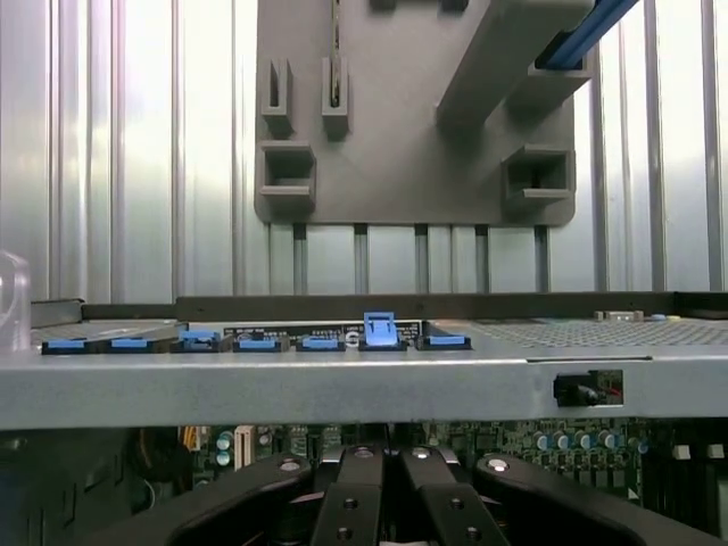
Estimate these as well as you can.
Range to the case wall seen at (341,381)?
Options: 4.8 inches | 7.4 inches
4.8 inches
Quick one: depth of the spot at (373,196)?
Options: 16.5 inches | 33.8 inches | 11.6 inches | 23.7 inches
11.6 inches
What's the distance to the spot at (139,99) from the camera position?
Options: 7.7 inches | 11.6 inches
11.6 inches
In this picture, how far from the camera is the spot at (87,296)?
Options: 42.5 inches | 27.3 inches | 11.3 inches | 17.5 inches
11.3 inches
